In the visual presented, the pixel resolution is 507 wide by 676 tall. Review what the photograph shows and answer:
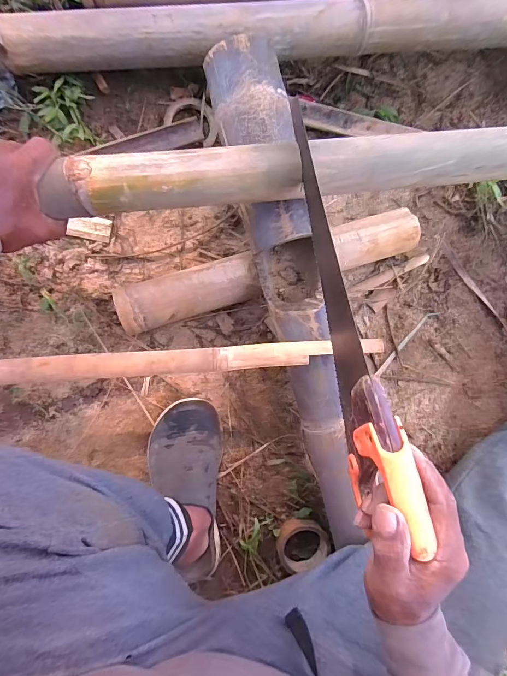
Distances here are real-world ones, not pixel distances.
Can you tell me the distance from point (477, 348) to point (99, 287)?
66.4 cm

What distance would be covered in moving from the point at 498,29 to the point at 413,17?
0.144m

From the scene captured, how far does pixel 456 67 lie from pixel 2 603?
3.147ft

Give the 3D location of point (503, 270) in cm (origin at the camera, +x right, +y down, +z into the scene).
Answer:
(46.7, -12.7, 67.1)

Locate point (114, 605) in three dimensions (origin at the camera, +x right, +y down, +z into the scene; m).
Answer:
(-0.101, 0.194, 0.260)

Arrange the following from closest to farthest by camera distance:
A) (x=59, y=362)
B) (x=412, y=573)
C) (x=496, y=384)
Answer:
(x=412, y=573) → (x=59, y=362) → (x=496, y=384)

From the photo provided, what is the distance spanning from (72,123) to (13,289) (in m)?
0.263

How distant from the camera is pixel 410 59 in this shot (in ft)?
2.174

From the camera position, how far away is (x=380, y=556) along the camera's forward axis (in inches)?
10.43

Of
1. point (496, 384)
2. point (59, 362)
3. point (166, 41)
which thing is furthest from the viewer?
point (496, 384)

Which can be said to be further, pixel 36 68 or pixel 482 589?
pixel 36 68

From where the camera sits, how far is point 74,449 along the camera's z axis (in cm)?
54.8

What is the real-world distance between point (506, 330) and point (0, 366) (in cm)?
80.4

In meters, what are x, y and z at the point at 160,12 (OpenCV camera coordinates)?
(-0.125, -0.440, 0.487)

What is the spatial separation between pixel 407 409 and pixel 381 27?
59.2 cm

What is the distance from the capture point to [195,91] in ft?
1.927

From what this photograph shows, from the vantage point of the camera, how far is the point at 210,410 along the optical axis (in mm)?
552

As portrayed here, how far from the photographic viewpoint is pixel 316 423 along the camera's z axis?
1.612 feet

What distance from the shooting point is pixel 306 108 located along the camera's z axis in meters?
0.608

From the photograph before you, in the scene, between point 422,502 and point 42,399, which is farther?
point 42,399

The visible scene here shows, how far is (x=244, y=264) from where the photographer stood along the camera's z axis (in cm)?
52.8

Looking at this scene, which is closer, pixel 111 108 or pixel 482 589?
pixel 482 589

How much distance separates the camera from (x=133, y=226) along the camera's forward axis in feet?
1.868
